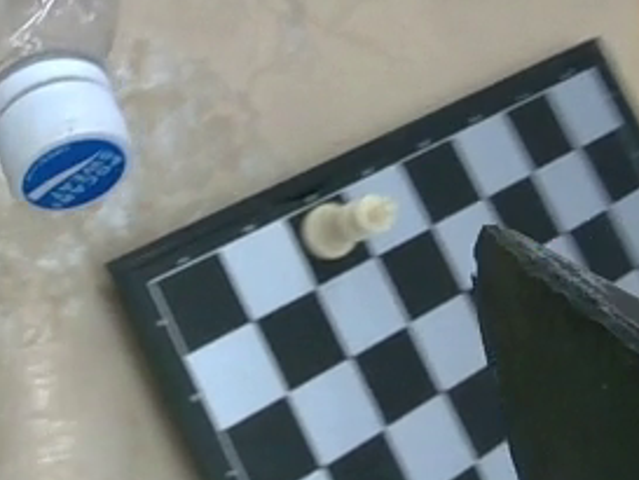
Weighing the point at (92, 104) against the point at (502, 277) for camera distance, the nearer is the point at (502, 277).
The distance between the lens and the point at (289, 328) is 42.8cm.
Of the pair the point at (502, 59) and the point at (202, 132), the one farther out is the point at (502, 59).
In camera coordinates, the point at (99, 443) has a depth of 40.4cm.
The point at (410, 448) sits 44.4cm from the camera.
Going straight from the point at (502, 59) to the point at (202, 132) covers 18.9cm.
